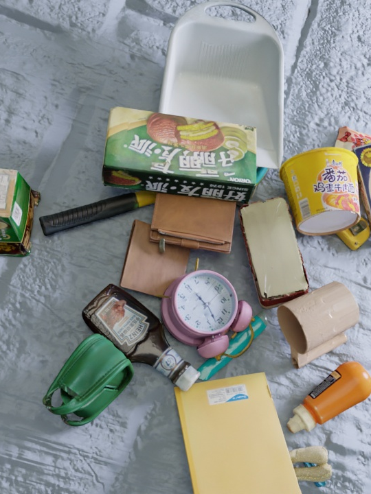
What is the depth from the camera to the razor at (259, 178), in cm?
110.9
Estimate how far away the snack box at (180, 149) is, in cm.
100.9
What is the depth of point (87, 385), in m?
0.835
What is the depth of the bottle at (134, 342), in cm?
94.7
